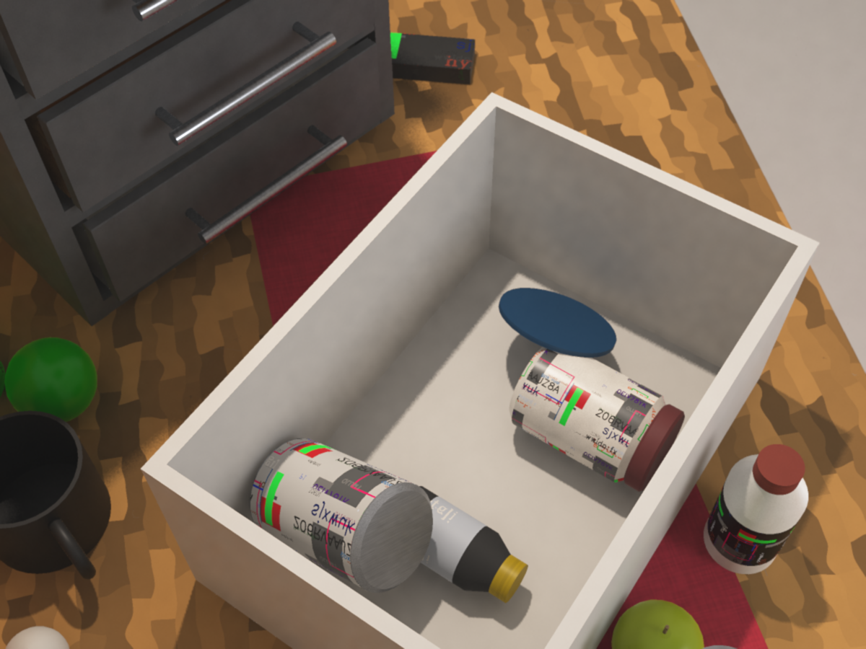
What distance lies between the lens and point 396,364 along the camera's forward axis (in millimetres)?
871

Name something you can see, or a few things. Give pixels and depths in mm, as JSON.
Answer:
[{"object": "jar", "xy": [595, 416], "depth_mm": 765}, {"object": "coaster", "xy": [557, 322], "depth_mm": 824}]

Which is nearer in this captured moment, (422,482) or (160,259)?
(422,482)

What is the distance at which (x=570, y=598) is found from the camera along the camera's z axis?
2.488 ft

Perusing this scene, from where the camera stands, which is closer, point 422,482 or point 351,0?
point 422,482

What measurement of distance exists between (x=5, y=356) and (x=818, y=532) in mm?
648

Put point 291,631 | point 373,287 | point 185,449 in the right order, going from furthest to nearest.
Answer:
point 373,287
point 291,631
point 185,449

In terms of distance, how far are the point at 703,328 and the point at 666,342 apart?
0.045 metres

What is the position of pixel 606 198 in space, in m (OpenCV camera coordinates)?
(0.129, -0.093, 0.803)

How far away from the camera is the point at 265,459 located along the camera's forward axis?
750mm

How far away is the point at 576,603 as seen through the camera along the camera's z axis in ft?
1.915

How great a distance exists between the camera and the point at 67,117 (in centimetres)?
73.4

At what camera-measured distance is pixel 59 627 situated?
2.471 ft

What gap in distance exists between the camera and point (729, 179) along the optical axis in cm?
98.7

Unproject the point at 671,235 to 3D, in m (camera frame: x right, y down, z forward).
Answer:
(0.174, -0.065, 0.790)

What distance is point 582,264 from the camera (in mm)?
877

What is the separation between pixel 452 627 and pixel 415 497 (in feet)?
0.364

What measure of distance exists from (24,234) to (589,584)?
543 millimetres
